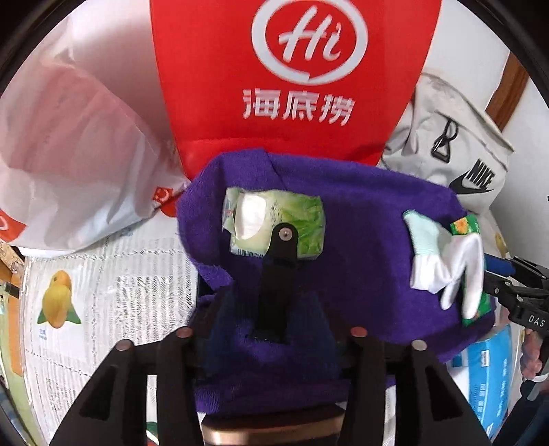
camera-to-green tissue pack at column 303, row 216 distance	17 cm
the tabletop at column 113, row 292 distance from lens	15 cm
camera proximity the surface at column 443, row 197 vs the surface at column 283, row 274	The surface at column 283, row 274
